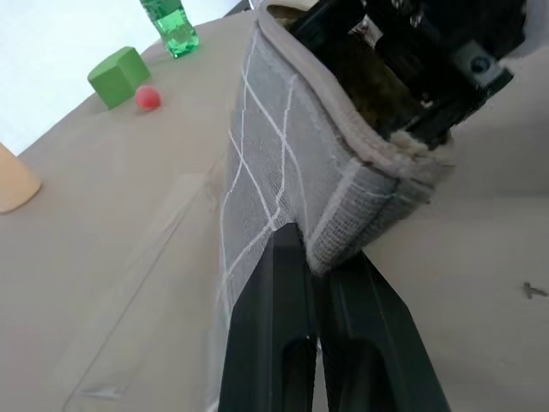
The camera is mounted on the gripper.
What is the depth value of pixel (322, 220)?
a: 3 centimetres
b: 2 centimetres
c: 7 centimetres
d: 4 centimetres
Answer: c
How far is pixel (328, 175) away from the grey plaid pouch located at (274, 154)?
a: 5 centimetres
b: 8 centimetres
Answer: a
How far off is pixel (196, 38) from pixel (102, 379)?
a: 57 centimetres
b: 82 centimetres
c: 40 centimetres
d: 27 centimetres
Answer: a
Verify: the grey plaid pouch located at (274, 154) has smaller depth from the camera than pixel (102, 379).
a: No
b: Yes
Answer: b
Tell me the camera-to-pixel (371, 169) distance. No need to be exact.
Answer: 6 centimetres
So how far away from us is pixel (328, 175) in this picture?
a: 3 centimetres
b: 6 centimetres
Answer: b
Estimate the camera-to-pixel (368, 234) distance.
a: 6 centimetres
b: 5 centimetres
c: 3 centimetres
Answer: a
